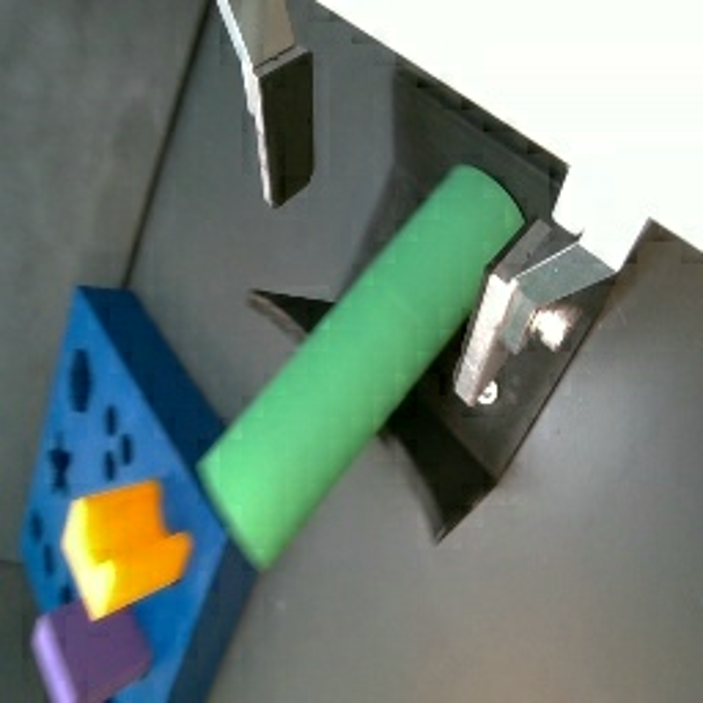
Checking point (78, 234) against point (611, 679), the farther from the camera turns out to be point (78, 234).
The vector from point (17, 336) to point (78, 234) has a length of 0.10 meters.
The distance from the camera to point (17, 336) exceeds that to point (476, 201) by 0.22 meters.
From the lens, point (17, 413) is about 0.43 meters away.
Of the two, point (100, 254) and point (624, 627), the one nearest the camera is point (624, 627).
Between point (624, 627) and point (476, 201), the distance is 0.15 meters.
